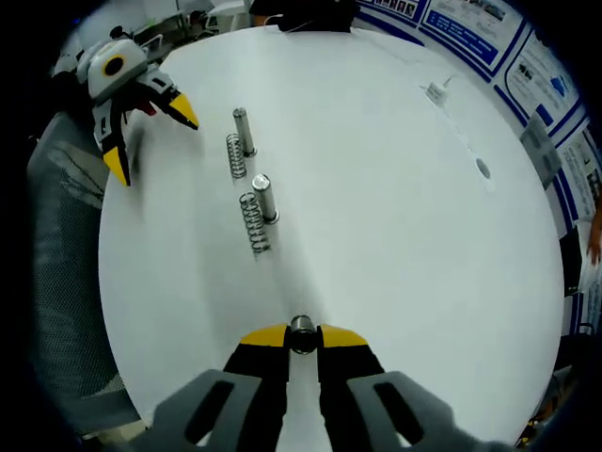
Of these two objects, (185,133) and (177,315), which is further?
(185,133)

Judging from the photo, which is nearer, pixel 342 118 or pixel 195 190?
pixel 195 190

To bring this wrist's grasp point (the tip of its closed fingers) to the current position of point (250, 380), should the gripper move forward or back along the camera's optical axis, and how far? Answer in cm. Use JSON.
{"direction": "back", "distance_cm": 7.4}

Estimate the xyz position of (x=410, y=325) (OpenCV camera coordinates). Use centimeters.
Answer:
(9.9, 8.5, 15.1)

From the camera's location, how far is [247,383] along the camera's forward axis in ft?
0.164

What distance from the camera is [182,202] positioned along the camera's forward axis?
0.563 ft

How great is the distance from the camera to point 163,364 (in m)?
0.124

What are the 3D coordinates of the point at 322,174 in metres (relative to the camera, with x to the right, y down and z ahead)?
(0.018, -0.058, 0.189)

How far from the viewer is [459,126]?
0.827 feet

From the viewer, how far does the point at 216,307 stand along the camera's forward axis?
0.147m

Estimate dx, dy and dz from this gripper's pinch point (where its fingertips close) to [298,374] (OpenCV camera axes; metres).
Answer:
(-0.009, 0.055, 0.009)

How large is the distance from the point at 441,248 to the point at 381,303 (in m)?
0.093

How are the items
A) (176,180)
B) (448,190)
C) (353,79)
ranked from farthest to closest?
1. (353,79)
2. (448,190)
3. (176,180)

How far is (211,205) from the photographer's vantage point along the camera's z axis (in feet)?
0.566

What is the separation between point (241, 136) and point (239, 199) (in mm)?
60

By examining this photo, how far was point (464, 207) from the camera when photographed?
0.194m

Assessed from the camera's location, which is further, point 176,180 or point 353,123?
point 353,123

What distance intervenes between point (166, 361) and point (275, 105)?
1.032 ft

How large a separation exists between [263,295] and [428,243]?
0.167 metres

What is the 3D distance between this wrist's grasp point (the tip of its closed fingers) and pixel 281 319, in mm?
32

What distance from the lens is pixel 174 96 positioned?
142mm

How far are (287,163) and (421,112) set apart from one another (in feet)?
0.844

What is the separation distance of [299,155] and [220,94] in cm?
17.8

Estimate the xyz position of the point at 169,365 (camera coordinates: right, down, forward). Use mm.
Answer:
(-128, 126, 124)

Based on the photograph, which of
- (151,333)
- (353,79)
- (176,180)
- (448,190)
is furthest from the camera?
(353,79)

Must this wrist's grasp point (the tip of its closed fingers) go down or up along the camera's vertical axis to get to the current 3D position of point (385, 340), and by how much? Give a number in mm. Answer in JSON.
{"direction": "down", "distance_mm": 33}

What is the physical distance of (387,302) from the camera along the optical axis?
0.515 ft
